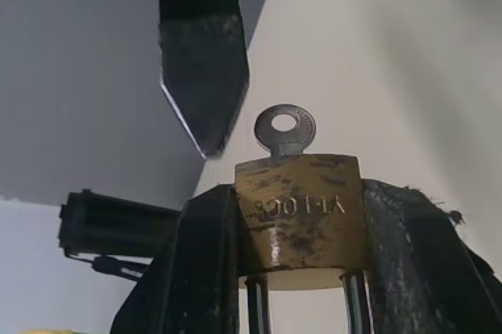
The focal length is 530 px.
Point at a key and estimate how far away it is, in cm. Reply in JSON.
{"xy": [286, 130], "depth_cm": 11.3}
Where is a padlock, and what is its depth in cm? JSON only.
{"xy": [299, 226], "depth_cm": 8.8}
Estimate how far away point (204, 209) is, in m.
0.087
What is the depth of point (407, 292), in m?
0.071
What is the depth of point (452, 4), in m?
0.257
